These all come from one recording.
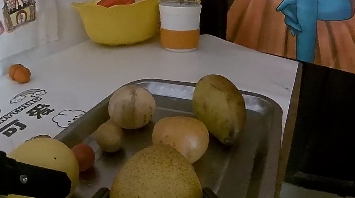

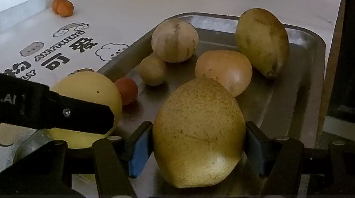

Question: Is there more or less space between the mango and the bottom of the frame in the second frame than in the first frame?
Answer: more

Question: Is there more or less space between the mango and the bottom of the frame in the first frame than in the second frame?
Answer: less

